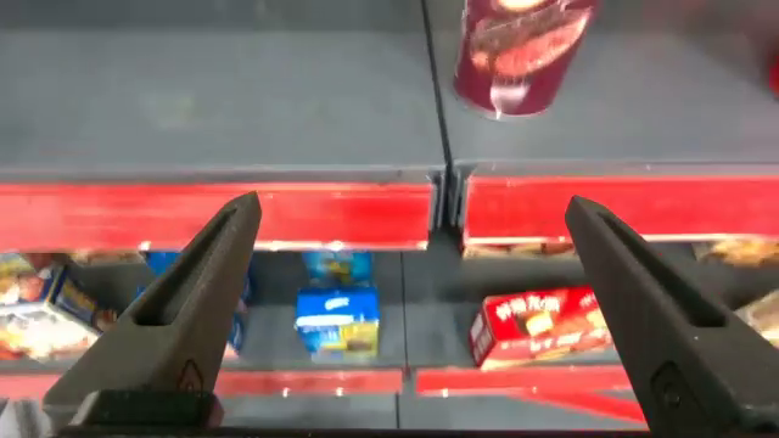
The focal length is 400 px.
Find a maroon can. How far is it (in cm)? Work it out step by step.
Pixel: (517, 50)
Opposite edges: (458, 59), (571, 59)
Size in the image = 571 − 458 = 113 px
Physical size ≈ 6.1 cm
Depth = focal length × physical size ÷ size in the image = 400 × 6.1 ÷ 113 = 21.6 cm
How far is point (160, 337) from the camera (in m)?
0.073
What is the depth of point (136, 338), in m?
0.072
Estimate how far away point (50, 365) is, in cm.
55.9
